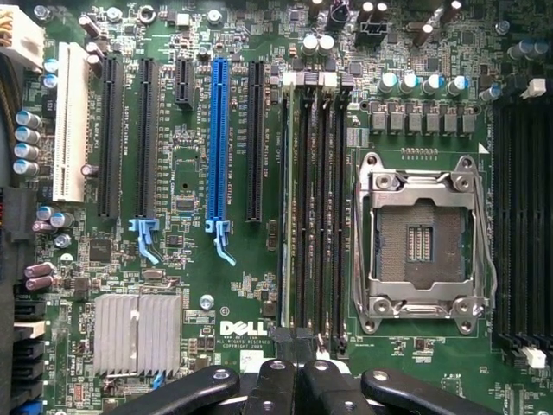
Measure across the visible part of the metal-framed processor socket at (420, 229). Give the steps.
Actual span ≈ 8.4 cm
Opposite edges: (420, 170), (420, 318)
Span in the image = 318 − 170 = 148 px
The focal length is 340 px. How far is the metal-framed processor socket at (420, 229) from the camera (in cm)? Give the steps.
Depth = focal length × actual span / span in the image = 340 × 8.4 / 148 = 19.3 cm
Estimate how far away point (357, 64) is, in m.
0.199
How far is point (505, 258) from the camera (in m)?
0.194
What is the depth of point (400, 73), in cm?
20.0
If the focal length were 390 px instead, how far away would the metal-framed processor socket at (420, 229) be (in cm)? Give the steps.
Depth = focal length × actual span / span in the image = 390 × 8.4 / 148 = 22.1 cm
